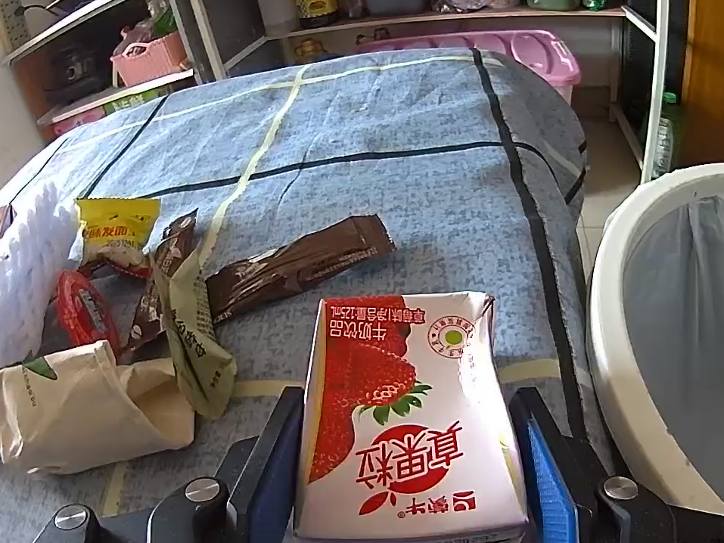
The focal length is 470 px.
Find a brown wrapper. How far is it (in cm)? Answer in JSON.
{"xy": [293, 268], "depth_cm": 18.5}
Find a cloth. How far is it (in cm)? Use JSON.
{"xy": [466, 152], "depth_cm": 25.3}
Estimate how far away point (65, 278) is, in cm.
16.0
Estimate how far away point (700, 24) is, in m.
0.80
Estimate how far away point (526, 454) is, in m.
0.10
